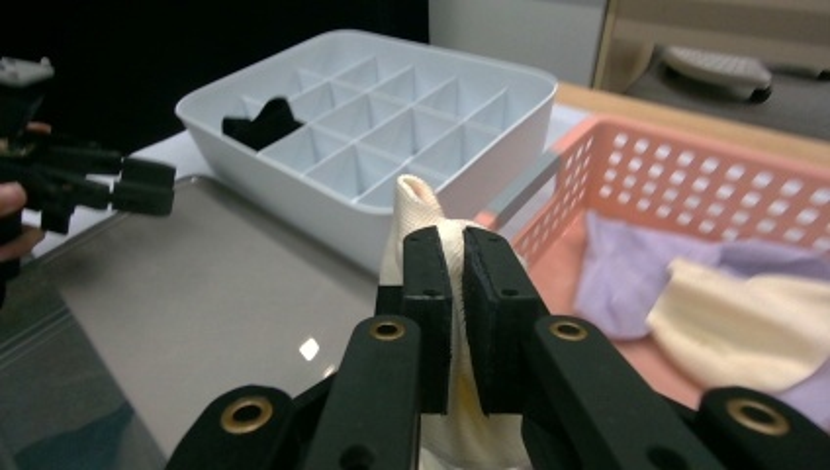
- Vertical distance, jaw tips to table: 167mm
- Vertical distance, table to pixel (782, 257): 39mm
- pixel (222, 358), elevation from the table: 0mm
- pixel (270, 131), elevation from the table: 65mm
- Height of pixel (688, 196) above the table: 52mm
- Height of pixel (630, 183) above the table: 47mm
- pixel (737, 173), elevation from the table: 79mm
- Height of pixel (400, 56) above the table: 72mm
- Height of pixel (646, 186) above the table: 48mm
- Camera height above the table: 248mm
